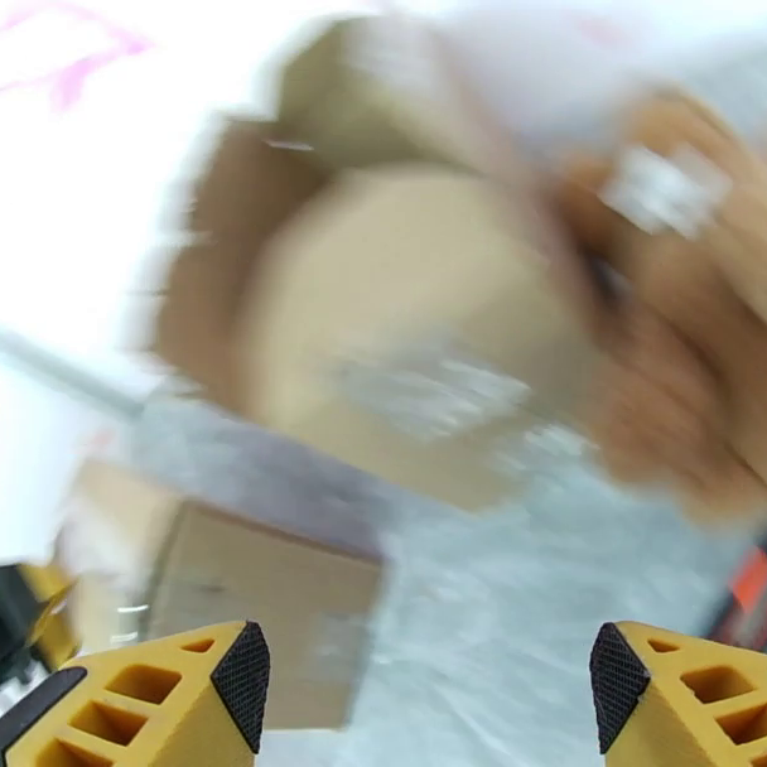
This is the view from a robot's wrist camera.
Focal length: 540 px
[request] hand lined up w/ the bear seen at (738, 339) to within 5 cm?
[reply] nope
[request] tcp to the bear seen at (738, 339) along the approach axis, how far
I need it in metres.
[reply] 0.100 m forward.
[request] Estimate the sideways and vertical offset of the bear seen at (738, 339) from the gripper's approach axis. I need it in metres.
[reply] 0.112 m right, then 0.022 m up.
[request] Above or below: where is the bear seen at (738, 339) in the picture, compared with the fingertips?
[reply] Above.
